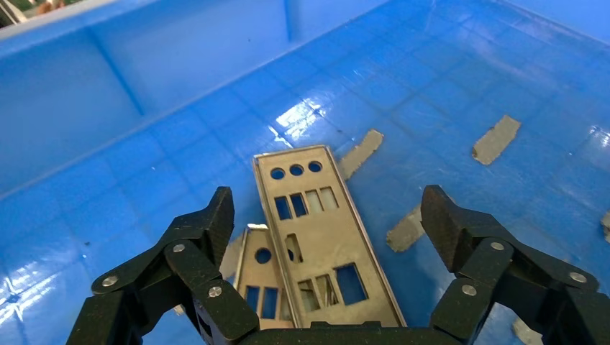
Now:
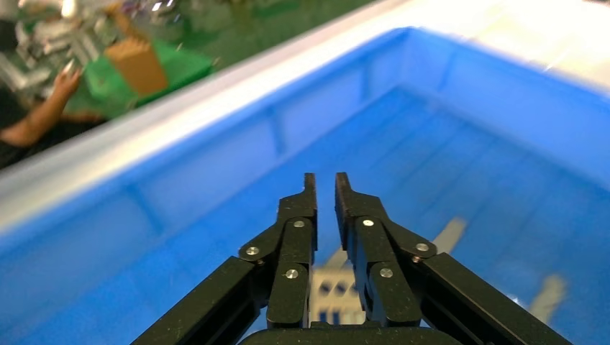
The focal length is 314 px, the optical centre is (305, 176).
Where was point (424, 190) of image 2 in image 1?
[469, 84]
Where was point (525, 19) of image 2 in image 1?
out of view
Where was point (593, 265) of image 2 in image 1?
out of view
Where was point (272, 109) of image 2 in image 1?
out of view
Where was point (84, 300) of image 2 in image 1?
[50, 188]
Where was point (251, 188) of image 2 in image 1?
[256, 78]
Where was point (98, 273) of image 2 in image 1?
[67, 158]
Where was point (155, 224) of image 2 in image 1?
[136, 104]
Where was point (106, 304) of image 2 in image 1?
[77, 194]
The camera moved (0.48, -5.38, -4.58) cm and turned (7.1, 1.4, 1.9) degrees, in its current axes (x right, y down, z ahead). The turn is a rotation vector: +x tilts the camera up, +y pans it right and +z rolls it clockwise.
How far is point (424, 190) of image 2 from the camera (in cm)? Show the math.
In image 1: (469, 84)
Lens distortion: small
With the camera's turn undone = (469, 84) rotated by (-7.1, -1.4, -1.9) degrees = (452, 121)
Disparity in y = 121 - 190 = -69 px
Pixels from centre = 121 - 176 = -55 px
Depth = (focal length · move down - pixels from centre · move ahead) / disparity = (314 · (-5.38) - (-55) · (-4.58)) / (-69) = (-1689.32 - 251.9) / (-69) = -1941.22 / (-69) = 28.1 cm
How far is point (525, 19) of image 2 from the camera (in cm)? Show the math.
In image 1: out of view, so can't triangulate
Depth ≈ 49.2 cm
